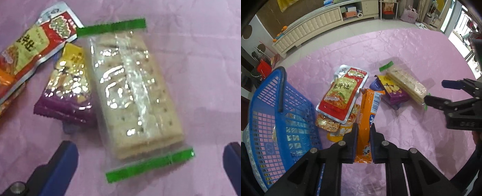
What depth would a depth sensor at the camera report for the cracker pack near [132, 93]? ~16.5 cm
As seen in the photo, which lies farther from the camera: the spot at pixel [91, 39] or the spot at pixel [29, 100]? the spot at pixel [29, 100]
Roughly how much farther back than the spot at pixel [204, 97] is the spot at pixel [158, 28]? ~3.5 cm
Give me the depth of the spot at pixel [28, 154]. ~20.1 cm
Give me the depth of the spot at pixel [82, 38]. ~18.5 cm
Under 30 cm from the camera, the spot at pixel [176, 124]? yes
